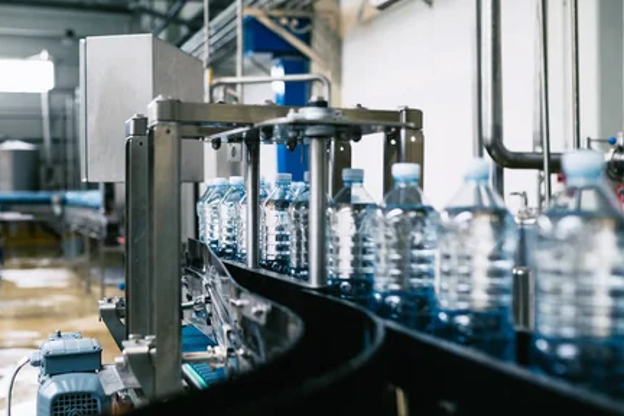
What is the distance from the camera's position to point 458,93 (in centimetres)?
423

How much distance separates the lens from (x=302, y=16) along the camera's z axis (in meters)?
5.65

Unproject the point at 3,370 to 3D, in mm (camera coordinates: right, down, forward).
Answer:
(-1794, 946, 4163)

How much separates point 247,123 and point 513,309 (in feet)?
1.92

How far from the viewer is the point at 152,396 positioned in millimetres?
1389

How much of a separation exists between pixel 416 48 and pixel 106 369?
11.1ft

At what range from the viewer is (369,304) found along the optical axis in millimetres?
1228

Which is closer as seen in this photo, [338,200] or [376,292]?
[376,292]

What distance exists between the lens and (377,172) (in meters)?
4.30

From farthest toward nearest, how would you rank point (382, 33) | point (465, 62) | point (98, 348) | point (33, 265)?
point (33, 265) → point (382, 33) → point (465, 62) → point (98, 348)

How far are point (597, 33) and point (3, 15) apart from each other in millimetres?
9942

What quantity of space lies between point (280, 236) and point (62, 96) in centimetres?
1100

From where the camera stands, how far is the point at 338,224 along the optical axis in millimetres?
1470

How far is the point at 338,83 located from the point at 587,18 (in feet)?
8.78

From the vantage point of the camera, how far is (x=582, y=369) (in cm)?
85

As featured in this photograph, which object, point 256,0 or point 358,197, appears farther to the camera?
point 256,0

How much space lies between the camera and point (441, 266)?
1.07 m

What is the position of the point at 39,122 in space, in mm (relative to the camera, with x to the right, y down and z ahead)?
(-4638, -1465, 12230)

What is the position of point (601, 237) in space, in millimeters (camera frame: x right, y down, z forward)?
(341, 35, 888)

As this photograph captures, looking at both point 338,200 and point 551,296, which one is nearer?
point 551,296

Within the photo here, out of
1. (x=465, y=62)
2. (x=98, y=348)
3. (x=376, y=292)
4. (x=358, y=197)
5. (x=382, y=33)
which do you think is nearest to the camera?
(x=376, y=292)

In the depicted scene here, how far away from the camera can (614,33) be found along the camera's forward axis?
10.9 ft

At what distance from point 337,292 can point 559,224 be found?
0.50 metres
